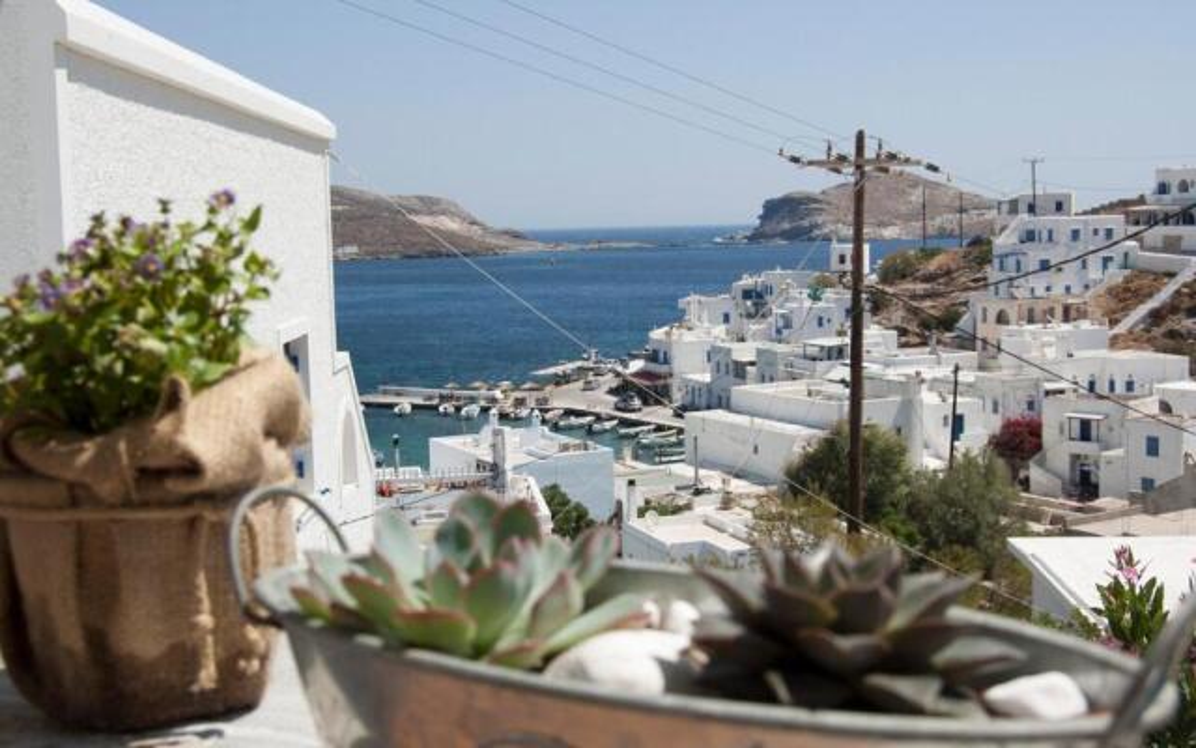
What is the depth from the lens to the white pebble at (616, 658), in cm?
160.4
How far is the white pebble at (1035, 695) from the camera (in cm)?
146.2
